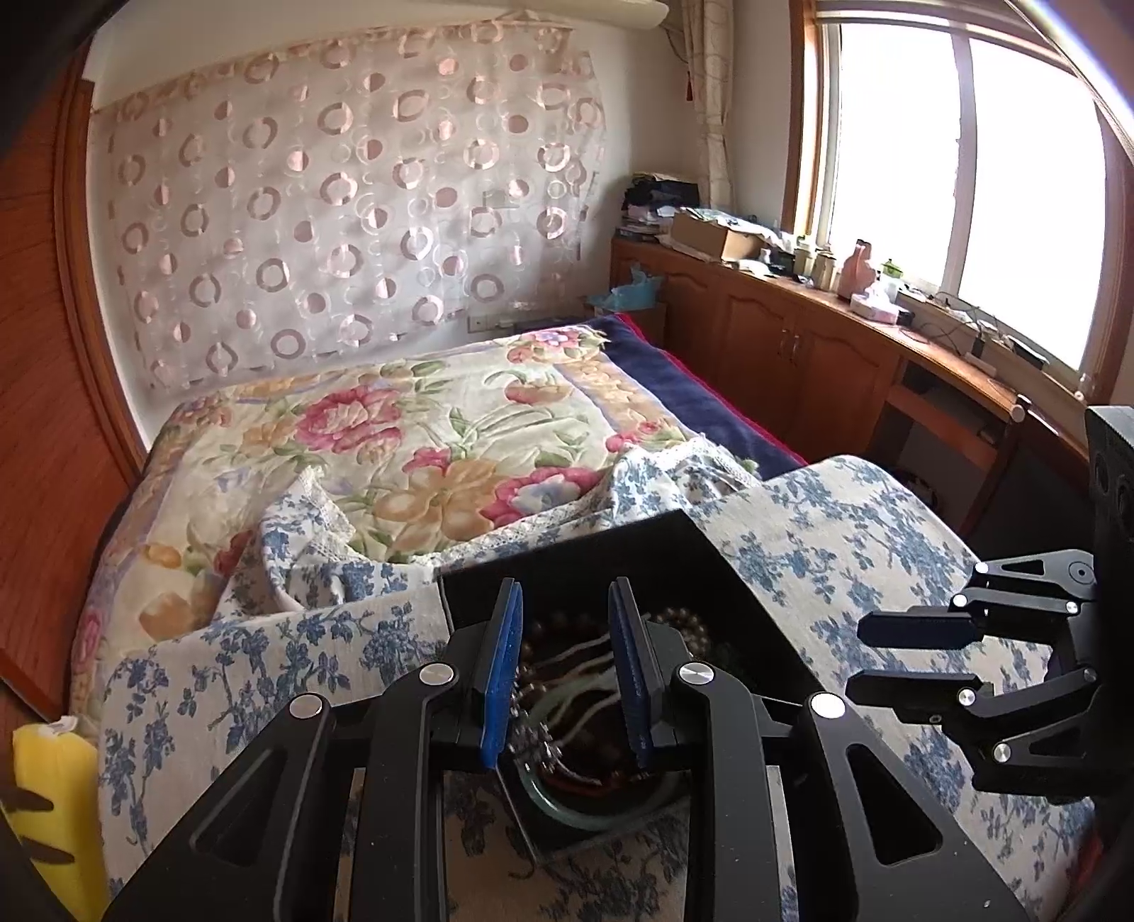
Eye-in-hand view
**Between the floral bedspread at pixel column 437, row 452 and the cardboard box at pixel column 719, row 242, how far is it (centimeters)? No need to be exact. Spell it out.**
one hundred thirty-four centimetres

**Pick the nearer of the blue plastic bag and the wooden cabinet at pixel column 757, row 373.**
the wooden cabinet

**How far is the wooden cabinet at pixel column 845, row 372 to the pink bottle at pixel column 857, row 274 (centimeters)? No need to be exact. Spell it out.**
thirty-nine centimetres

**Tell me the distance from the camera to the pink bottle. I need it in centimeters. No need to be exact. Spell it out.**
one hundred twelve centimetres

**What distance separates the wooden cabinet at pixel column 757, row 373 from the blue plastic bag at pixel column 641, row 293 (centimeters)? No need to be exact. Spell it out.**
sixty centimetres

